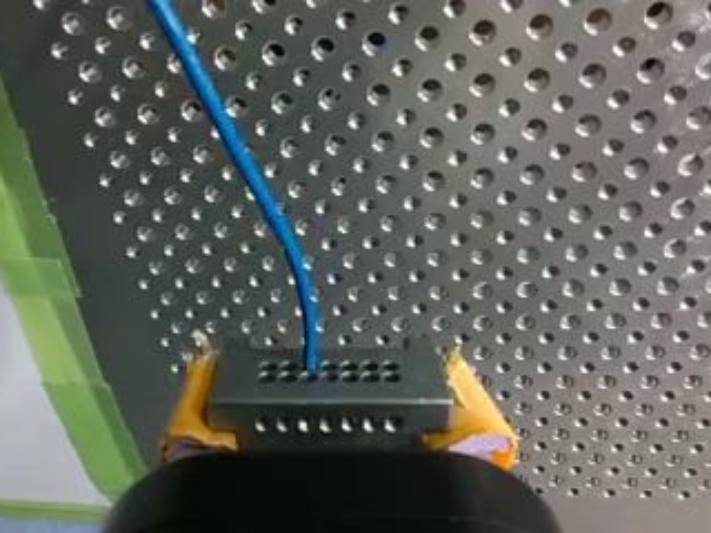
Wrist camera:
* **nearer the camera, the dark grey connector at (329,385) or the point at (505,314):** The dark grey connector at (329,385).
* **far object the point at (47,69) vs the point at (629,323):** The point at (629,323).
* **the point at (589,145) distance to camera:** 0.276 metres.
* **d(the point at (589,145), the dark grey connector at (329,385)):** 0.201 metres.
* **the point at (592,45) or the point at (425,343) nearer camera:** The point at (425,343).
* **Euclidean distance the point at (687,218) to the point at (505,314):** 0.088 metres.
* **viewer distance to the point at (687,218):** 0.290 metres.
